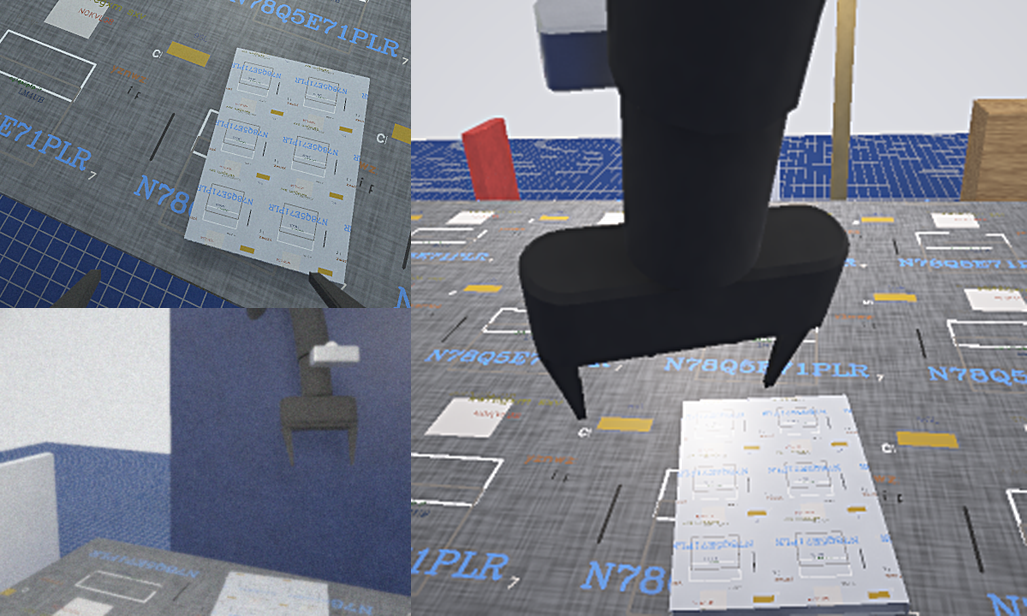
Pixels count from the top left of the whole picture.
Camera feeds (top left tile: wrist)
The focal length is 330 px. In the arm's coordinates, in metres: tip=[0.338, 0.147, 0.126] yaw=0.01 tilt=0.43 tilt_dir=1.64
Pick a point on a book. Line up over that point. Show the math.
Book: pixel (283, 165)
Going straight down, the gripper lands at: (197, 267)
Offset right in the picture ≈ 0.090 m
Offset up in the picture ≈ 0.102 m
Picture right, in the arm's axes = (cos(yaw), sin(yaw)) = (cos(0.01), sin(0.01)) = (1.000, 0.010)
Picture up, in the arm's axes = (-sin(yaw), cos(yaw)) = (-0.010, 1.000)
Move = offset right × picture right + offset up × picture up = 0.090 × (1.000, 0.010) + 0.102 × (-0.010, 1.000) = (0.089, 0.103) m
Target = tip + move = (0.338, 0.147) + (0.089, 0.103) = (0.427, 0.250) m
Distance to move = √(0.089² + 0.103²) = 0.136 m
Lined up to begin with (within 0.02 m)? 0.136 ≥ 0.02, so no
